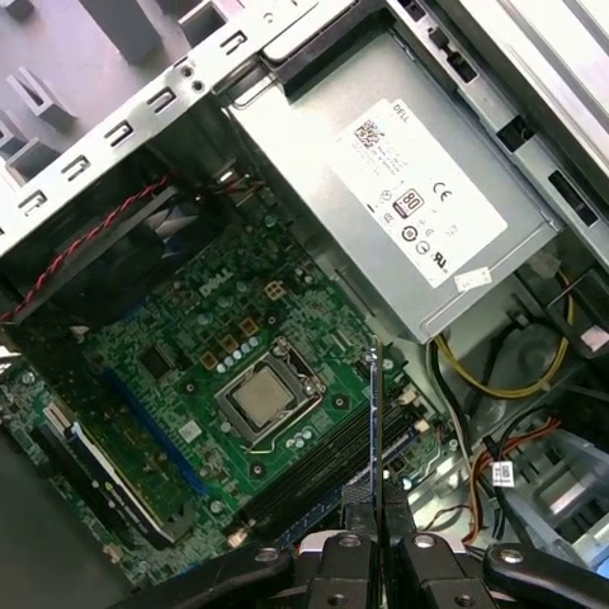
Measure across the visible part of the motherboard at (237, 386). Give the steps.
Physical size ≈ 24.5 cm
Endpoints: (58, 487), (361, 318)
Size in pixels = √((361 - 58)² + (487 - 318)²) = 347 px
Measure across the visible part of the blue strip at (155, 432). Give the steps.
Physical size ≈ 11.2 cm
Endpoints: (105, 369), (206, 495)
Size in pixels = √((206 - 105)² + (495 - 369)²) = 161 px
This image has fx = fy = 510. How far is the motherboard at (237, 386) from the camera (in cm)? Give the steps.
Depth = focal length × physical size / size in pixels = 510 × 24.5 / 347 = 36.0 cm
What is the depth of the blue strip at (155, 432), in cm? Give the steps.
Depth = focal length × physical size / size in pixels = 510 × 11.2 / 161 = 35.5 cm
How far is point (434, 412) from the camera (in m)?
0.356
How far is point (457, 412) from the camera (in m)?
0.352
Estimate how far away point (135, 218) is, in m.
0.214
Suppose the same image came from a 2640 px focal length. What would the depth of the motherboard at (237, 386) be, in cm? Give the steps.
Depth = focal length × physical size / size in pixels = 2640 × 24.5 / 347 = 186.4 cm
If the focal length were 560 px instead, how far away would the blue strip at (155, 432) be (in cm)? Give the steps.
Depth = focal length × physical size / size in pixels = 560 × 11.2 / 161 = 39.0 cm
